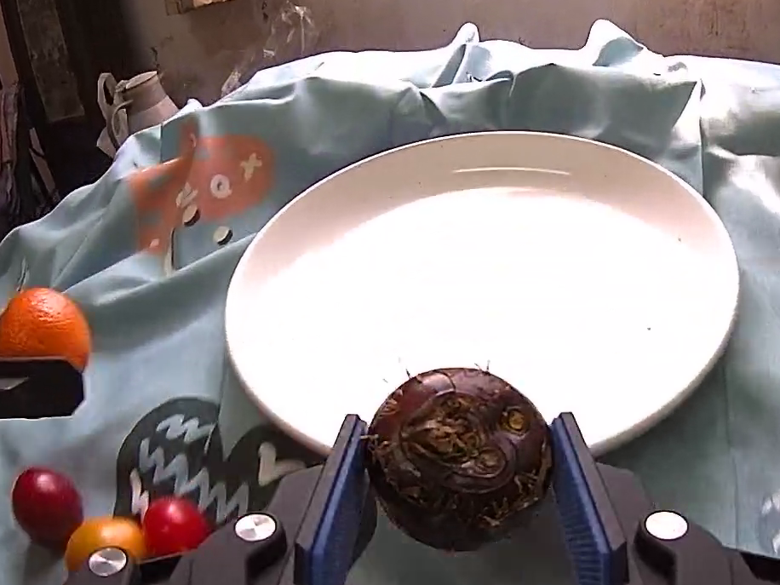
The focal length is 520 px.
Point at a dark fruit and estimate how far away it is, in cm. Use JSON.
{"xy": [458, 448], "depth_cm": 10.5}
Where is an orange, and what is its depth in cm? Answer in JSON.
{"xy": [42, 321], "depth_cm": 12.4}
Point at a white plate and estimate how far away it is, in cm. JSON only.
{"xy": [557, 264], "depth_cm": 27.8}
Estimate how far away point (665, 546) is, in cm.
7.2
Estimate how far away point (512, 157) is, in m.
0.34
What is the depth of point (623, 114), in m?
0.34
